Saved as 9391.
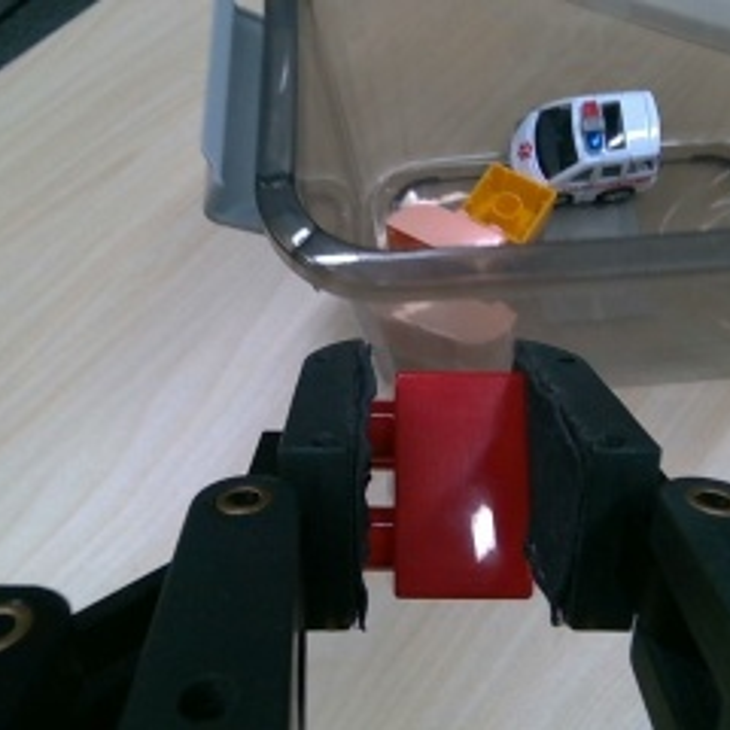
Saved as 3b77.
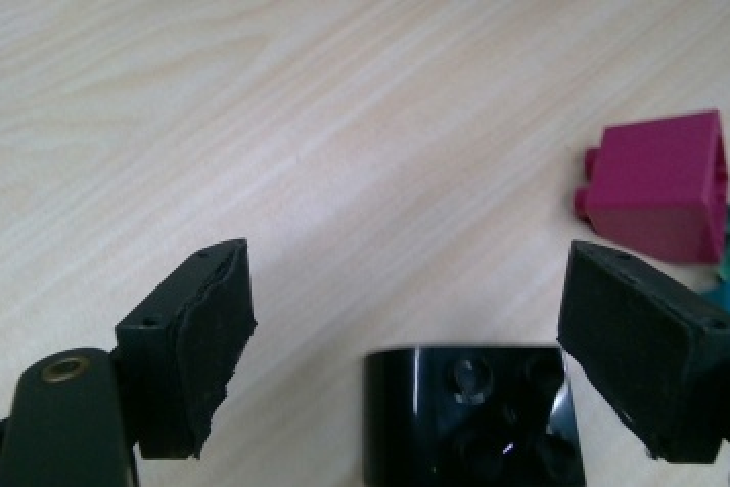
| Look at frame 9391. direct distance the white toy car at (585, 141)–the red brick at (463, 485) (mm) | 225 |
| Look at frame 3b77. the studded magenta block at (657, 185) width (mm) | 45 |
